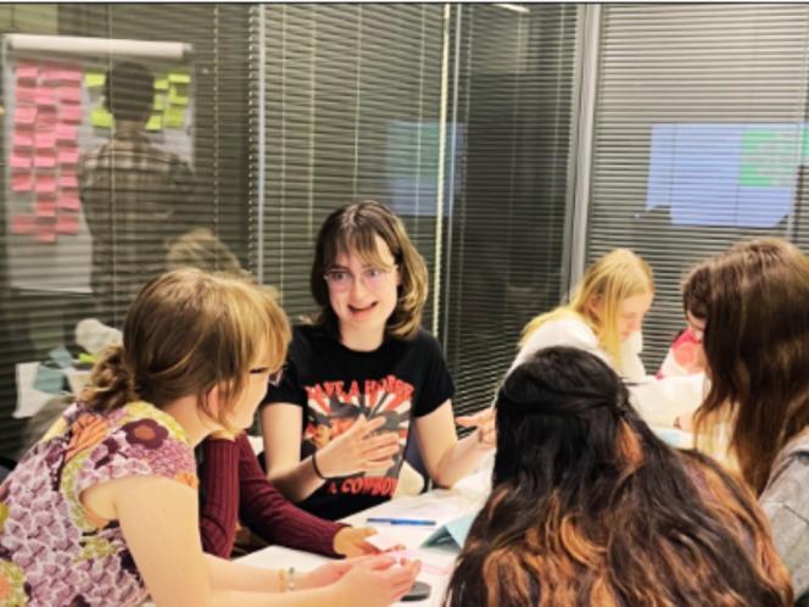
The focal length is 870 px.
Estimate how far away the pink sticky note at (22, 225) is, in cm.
250.7
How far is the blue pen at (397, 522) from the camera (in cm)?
202.7
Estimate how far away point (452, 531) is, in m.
1.883
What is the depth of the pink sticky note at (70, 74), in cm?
259.2
